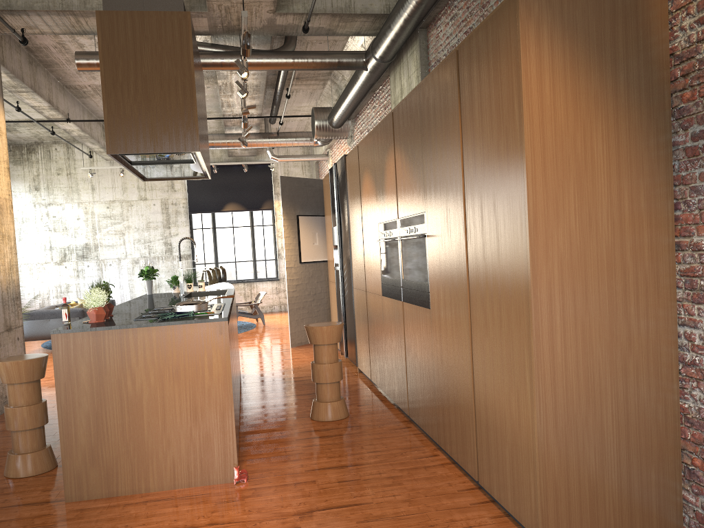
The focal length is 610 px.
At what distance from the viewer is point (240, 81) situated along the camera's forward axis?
33.7ft

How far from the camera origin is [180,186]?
1774 centimetres

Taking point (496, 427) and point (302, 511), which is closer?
point (496, 427)

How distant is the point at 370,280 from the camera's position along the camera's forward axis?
7.30m

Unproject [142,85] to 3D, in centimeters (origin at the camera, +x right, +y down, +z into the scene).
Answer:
(-153, -145, 446)

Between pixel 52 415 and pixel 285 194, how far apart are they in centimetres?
558

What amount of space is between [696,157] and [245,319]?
1435 cm

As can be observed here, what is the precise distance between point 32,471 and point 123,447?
115 cm

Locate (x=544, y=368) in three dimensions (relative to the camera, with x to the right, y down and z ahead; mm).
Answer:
(1023, 450, 3245)

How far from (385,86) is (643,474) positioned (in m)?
7.59

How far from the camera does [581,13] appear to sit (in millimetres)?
3195

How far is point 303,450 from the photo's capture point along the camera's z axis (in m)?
5.29

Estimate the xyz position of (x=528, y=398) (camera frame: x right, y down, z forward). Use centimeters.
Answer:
(96, 63, 333)

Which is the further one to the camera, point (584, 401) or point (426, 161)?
point (426, 161)

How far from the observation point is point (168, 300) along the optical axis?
23.1ft

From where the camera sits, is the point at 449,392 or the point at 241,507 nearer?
the point at 241,507

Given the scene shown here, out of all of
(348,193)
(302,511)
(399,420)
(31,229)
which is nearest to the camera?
(302,511)

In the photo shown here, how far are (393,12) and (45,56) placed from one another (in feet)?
21.6

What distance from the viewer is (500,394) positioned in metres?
3.70

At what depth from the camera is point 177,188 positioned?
17725 mm

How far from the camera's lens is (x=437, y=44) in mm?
7096

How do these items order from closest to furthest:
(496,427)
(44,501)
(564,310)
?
(564,310)
(496,427)
(44,501)

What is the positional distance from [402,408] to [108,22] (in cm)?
425
